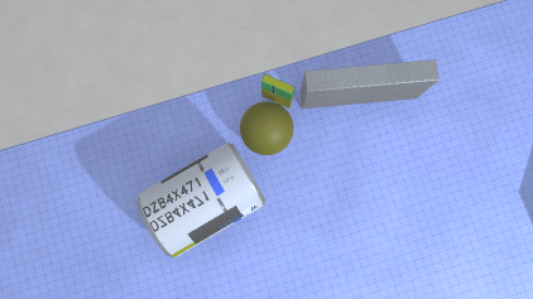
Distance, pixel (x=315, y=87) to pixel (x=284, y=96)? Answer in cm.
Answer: 4.3 centimeters.
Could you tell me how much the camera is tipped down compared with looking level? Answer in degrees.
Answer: 82 deg.
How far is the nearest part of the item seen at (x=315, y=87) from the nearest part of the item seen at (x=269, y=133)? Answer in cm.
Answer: 1.9 centimeters.
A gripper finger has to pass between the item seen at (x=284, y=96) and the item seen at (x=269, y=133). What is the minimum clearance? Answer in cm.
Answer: 0.7 centimeters.
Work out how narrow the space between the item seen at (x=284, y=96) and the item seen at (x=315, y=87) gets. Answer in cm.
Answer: 1.0 centimeters.
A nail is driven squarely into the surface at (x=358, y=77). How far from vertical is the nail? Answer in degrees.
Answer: 0 deg.
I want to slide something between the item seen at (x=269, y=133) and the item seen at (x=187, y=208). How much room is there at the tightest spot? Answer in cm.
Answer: 1.0 centimeters.
